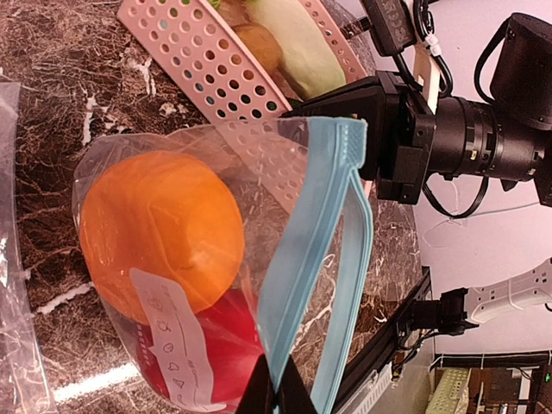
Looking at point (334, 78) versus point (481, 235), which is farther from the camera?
point (481, 235)

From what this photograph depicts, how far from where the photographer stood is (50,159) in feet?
0.51

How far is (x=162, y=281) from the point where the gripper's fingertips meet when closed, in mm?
54

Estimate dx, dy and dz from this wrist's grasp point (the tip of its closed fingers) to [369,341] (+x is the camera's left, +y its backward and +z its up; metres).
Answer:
(-0.158, -0.325, -0.158)

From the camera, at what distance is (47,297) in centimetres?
14.3

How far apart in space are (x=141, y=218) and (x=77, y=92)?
0.14 meters

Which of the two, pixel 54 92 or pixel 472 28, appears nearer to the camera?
pixel 54 92

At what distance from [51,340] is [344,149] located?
0.20m

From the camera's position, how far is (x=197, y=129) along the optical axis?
9.07 inches

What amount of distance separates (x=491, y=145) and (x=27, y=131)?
0.31 metres

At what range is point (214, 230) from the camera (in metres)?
0.11

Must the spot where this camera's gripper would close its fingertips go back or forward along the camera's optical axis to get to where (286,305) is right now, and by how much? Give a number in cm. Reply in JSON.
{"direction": "back", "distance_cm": 1.8}

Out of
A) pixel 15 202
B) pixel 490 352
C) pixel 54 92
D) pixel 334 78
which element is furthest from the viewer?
pixel 490 352

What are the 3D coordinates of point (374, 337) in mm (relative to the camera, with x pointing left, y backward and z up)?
(-173, -431, -212)

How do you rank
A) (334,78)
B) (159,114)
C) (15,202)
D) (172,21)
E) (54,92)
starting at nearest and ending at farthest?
(15,202), (54,92), (172,21), (159,114), (334,78)

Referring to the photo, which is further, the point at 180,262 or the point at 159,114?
the point at 159,114

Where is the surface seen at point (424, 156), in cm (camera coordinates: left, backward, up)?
(-9.3, -15.8, 3.1)

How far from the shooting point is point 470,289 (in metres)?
0.44

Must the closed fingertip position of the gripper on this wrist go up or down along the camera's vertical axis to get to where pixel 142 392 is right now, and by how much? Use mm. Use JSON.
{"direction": "down", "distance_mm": 80}

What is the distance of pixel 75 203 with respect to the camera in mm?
167

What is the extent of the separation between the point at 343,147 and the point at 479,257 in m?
0.77

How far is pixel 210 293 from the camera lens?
0.376ft

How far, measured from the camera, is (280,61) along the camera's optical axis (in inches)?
10.17

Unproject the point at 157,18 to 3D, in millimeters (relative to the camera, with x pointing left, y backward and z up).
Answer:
(87, -189, 149)

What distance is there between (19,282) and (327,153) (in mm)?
185

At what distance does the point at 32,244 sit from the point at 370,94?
0.764 feet

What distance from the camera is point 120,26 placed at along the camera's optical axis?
0.20 meters
